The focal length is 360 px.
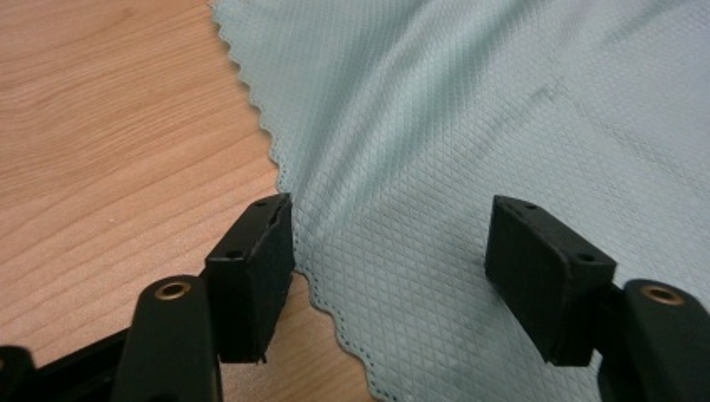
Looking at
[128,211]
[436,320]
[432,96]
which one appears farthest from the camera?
[432,96]

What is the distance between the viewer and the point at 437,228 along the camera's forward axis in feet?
0.32

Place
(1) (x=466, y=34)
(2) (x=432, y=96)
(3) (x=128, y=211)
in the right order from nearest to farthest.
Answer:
(3) (x=128, y=211) < (2) (x=432, y=96) < (1) (x=466, y=34)

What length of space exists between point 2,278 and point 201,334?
0.307ft

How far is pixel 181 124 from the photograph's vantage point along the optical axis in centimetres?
13.6

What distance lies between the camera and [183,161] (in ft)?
0.42

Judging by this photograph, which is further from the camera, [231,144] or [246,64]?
[246,64]

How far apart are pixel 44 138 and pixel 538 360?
17.4 cm

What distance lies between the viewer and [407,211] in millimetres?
101

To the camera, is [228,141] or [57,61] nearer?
[228,141]

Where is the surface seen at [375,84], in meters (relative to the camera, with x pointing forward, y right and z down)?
(0.146, 0.008, -0.047)

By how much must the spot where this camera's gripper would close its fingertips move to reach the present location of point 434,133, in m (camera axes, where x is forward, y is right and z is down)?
(0.006, 0.017, -0.030)

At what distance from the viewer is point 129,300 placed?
10.2 cm

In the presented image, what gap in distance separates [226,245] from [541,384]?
0.07 m

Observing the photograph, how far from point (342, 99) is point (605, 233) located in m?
0.10

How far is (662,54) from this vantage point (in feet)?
0.51

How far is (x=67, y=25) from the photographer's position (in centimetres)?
16.7

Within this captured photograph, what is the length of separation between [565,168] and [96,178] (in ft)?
0.53

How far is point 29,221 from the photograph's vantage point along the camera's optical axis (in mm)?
115

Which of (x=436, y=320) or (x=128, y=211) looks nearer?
(x=436, y=320)

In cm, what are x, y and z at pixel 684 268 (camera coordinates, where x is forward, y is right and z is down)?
(10.2, 9.3, 1.9)

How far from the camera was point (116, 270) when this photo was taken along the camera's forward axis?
107mm

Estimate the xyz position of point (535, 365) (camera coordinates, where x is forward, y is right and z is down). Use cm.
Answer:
(8.1, 4.0, 3.7)

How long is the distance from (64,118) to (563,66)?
0.661 ft

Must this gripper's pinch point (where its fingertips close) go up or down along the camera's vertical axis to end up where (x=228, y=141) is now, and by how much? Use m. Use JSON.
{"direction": "up", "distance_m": 0.029}

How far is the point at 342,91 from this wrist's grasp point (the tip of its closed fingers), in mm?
62

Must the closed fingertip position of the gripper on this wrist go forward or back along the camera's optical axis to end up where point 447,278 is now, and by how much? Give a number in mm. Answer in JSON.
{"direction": "back", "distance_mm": 22}
